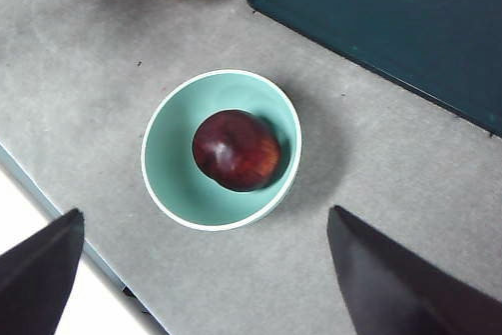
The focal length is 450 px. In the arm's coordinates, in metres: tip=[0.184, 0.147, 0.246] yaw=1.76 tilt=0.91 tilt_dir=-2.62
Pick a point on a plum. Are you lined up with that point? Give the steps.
Plum: pixel (236, 149)
Where the gripper would land if lowered straight down: (328, 296)
Gap right in the picture ≈ -0.044 m
Gap up in the picture ≈ 0.090 m
Picture right, in the arm's axes = (cos(yaw), sin(yaw)) = (cos(1.76), sin(1.76)) = (-0.188, 0.982)
Picture up, in the arm's axes = (-sin(yaw), cos(yaw)) = (-0.982, -0.188)
Move = gap right × picture right + gap up × picture up = -0.044 × (-0.188, 0.982) + 0.090 × (-0.982, -0.188) = (-0.080, -0.060) m
Goal = tip + move = (0.184, 0.147) + (-0.080, -0.060) = (0.104, 0.087) m
Distance to move = √((-0.080)² + (-0.060)²) = 0.100 m
Lined up (within 0.02 m)? 0.100 ≥ 0.02, so no
